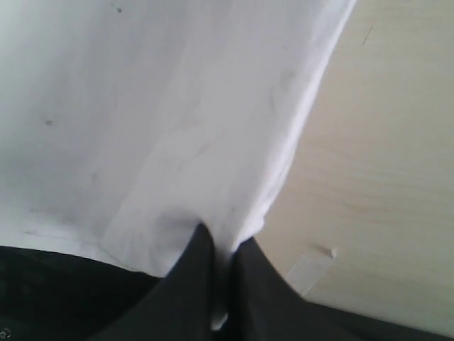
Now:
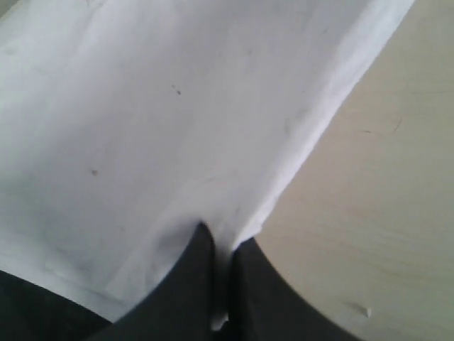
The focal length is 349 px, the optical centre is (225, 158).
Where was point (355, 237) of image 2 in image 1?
[318, 173]
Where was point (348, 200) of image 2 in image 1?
[311, 131]
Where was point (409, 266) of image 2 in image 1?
[379, 200]
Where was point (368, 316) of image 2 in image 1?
[333, 257]
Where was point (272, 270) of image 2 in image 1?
on the gripper
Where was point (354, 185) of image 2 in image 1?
[317, 113]
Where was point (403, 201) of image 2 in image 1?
[373, 127]
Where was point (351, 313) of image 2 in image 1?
[315, 256]
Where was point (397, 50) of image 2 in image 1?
out of view
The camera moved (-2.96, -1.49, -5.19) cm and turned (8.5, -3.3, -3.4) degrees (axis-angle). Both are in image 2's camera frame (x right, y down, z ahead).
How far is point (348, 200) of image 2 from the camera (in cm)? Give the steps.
Match in image 1: (311, 131)
Lens distortion: small
Corrected for the turn = (311, 131) rotated by (-8.5, 3.3, 3.4) degrees = (333, 189)
Parallax in x = 333 − 348 = -15 px
Pixels from centre = 333 − 225 = 108 px
Depth = (focal length × move right − pixels from centre × move ahead) ÷ parallax = (349 × (-2.96) − 108 × (-5.19)) ÷ (-15) = (-1033.04 − (-560.52)) ÷ (-15) = -472.52 ÷ (-15) = 31.5 cm
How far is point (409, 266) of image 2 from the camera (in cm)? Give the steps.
Match in image 1: (379, 200)
Lens distortion: small
Corrected for the turn = (379, 200) rotated by (-8.5, 3.3, 3.4) degrees = (405, 266)
Parallax in x = 405 − 409 = -4 px, too small to triangulate
Depth by eye ≈ 29.0 cm
